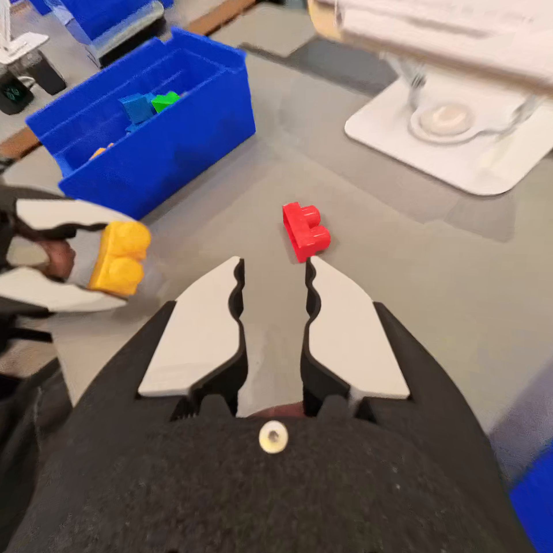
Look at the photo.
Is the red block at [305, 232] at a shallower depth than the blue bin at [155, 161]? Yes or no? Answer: Yes
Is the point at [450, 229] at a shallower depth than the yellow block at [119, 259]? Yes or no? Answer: No
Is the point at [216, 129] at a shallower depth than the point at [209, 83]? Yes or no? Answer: No
